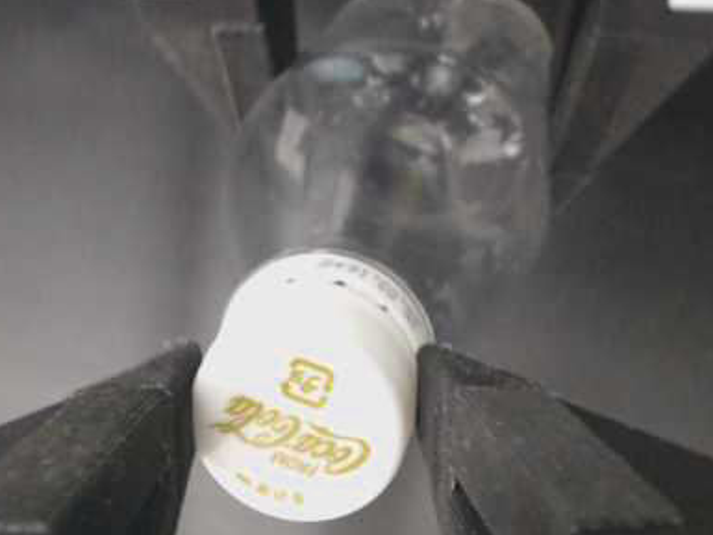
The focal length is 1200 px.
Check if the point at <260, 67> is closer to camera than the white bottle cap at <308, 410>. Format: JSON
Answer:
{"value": false}
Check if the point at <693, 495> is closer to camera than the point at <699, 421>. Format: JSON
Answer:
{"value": true}
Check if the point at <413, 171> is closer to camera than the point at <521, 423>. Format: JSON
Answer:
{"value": false}
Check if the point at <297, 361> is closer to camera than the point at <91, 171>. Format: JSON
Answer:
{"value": true}
